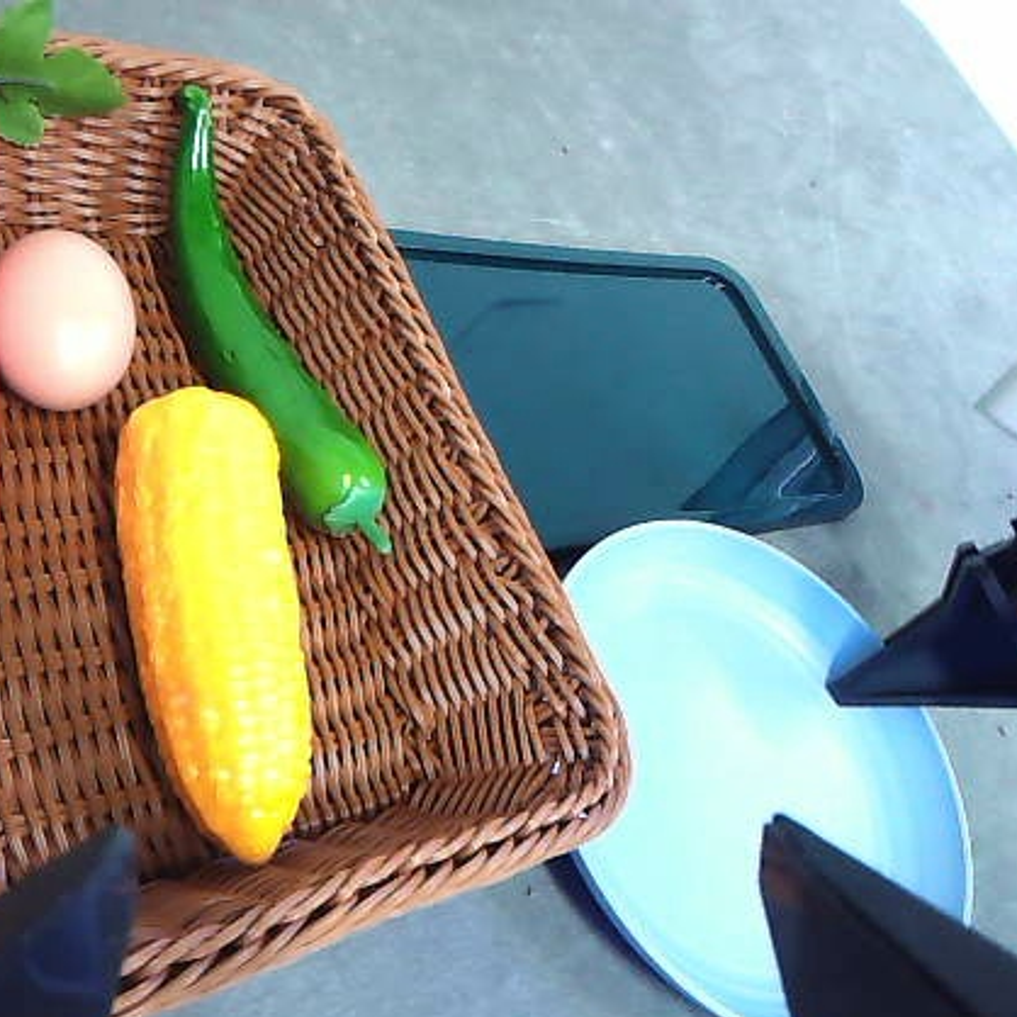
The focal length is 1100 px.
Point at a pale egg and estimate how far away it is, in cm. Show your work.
Location: (62, 310)
Opposite edges: (54, 229), (70, 408)
Size in the image = sqrt((70 - 54)**2 + (408 - 229)**2) = 180 px
True size ~ 5.4 cm
Distance from the camera = focal length * true size / size in the image = 1100 * 5.4 / 180 = 33.0 cm
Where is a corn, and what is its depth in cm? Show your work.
Location: (198, 487)
Opposite edges: (183, 391), (249, 861)
Size in the image = sqrt((249 - 183)**2 + (861 - 391)**2) = 475 px
True size ~ 13.3 cm
Distance from the camera = focal length * true size / size in the image = 1100 * 13.3 / 475 = 30.8 cm
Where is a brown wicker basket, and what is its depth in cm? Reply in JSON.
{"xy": [468, 723], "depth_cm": 34.8}
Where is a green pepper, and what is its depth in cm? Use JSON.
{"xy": [332, 473], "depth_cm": 34.7}
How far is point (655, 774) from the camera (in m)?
0.41
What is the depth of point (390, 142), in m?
0.53
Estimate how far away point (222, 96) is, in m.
0.39
